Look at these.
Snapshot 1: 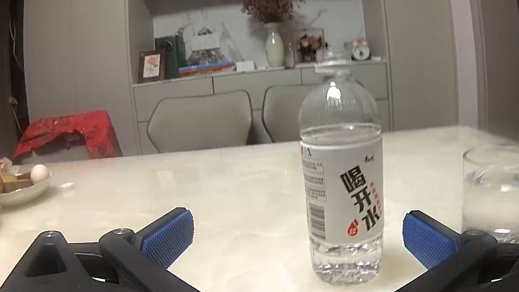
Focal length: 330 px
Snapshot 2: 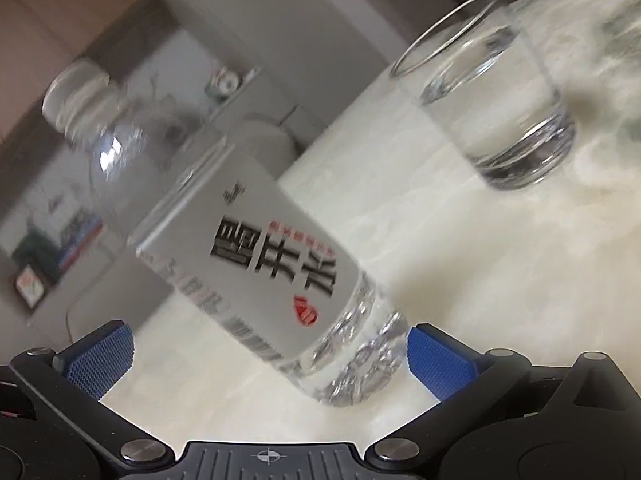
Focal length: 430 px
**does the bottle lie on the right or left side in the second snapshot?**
Left

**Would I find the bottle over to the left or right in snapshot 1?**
Right

